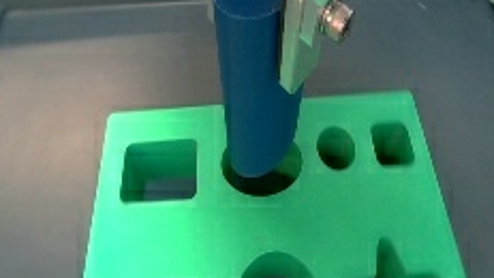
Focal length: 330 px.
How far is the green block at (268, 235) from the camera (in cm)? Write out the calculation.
True size ≈ 23.0 cm
Edges: (90, 235), (452, 235)
Apparent size = 452 − 90 = 362 px
Distance from the camera = focal length × true size ÷ apparent size = 330 × 23.0 ÷ 362 = 21.0 cm
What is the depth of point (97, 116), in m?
0.313
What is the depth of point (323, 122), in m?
0.244
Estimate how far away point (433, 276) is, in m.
0.200
